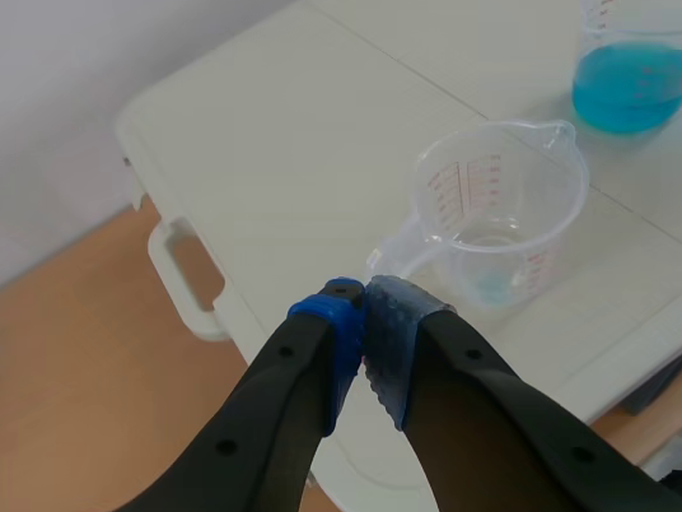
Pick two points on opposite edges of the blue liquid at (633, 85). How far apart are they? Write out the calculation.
Actual size ≈ 6.2 cm
Endpoints: (633, 42), (633, 131)
Size in pixels = 131 - 42 = 89 px
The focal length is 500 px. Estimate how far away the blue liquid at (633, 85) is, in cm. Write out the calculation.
Distance = focal length * actual size / size in pixels = 500 * 6.2 / 89 = 34.8 cm
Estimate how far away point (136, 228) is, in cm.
76.8
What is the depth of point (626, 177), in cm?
35.0
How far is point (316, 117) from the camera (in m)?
0.468
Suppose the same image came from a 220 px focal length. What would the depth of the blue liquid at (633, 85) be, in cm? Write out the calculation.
Distance = focal length * actual size / size in pixels = 220 * 6.2 / 89 = 15.3 cm
